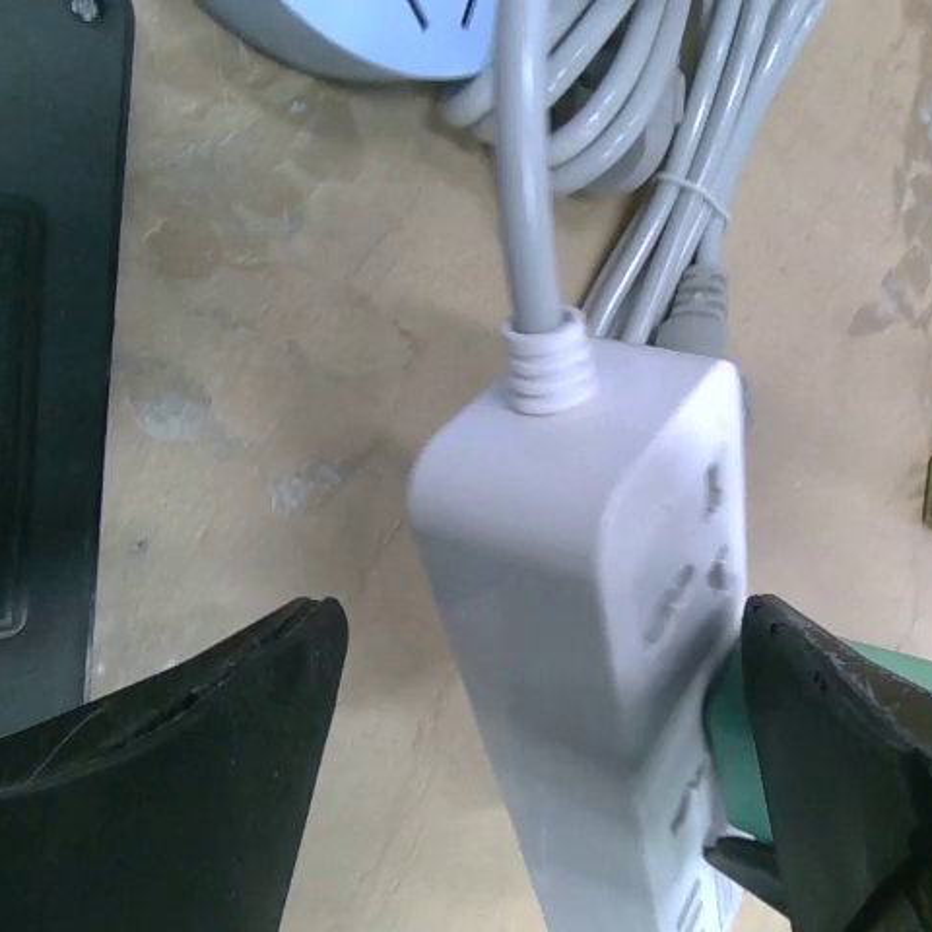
Prompt: Are the gripper fingertips closer than 1 inch to the white power strip at (573, 503)? True or false?
Response: False

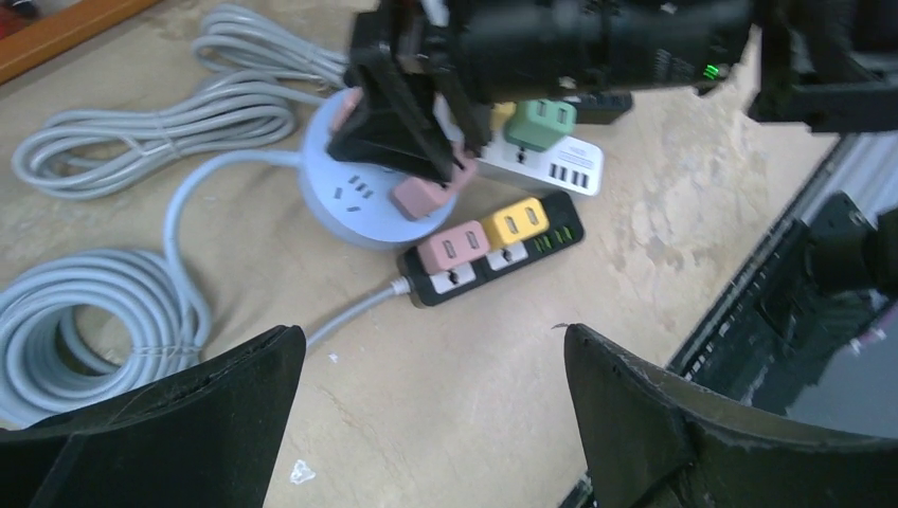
Prompt: Are the gripper fingertips closer than 3.8 inches to the yellow plug at (519, 221)? True or false?
Response: False

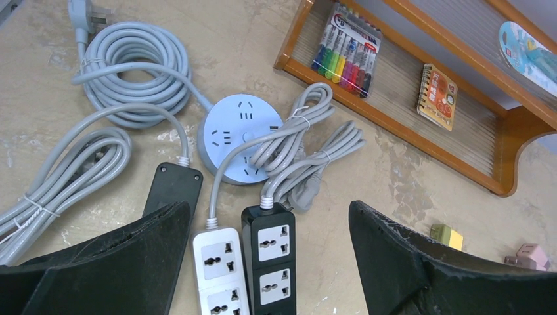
Prompt: Are the gripper fingertips closer than 4 inches to the white power strip at (215, 244)? True or false?
Response: False

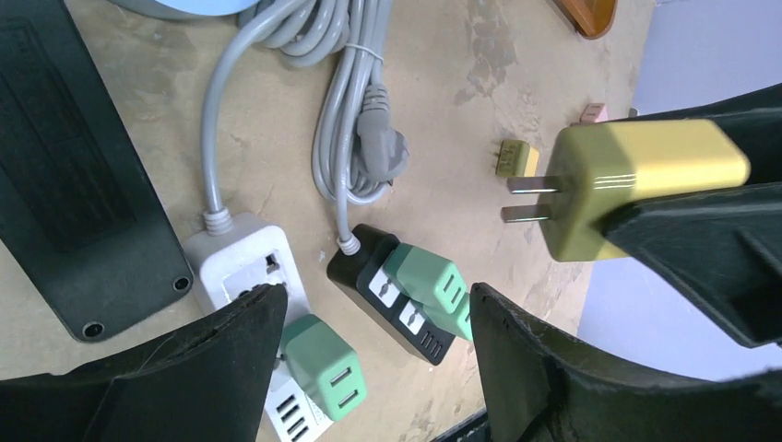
Prompt: Are the gripper fingertips closer than 8 inches to the yellow plug at (620, 163)? True or false?
Response: True

